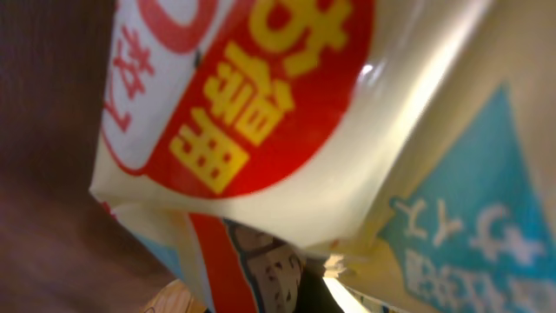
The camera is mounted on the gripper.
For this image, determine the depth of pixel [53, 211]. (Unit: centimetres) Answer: Roughly 15.0 centimetres from the viewpoint.
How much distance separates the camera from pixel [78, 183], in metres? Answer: Maybe 0.131 metres.
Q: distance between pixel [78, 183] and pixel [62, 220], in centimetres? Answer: Around 3.9 centimetres.
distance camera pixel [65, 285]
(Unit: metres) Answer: It's about 0.197 metres away.
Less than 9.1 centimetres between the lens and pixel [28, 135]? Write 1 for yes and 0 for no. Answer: 0
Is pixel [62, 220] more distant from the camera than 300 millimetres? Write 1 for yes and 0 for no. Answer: 0
